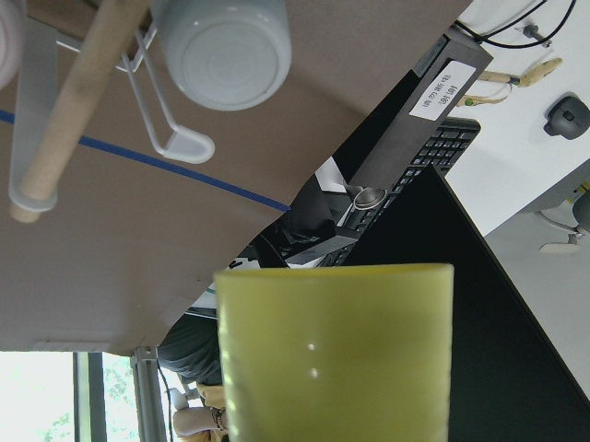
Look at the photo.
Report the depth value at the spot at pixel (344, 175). about 61.3 centimetres
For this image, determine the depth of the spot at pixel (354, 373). about 10.5 centimetres
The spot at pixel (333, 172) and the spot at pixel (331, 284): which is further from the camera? the spot at pixel (333, 172)
